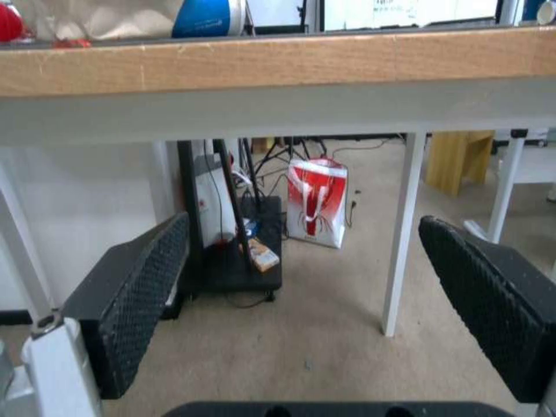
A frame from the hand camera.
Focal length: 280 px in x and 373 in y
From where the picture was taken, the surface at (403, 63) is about 0.154 metres away.
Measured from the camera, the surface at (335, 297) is 1.113 metres away.
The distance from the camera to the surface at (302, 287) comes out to 1.166 metres.
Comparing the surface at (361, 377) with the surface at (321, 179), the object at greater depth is the surface at (321, 179).
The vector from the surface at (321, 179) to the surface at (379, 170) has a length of 1.048 metres.
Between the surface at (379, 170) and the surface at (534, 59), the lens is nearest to the surface at (534, 59).
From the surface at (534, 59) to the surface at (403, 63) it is 0.070 metres.
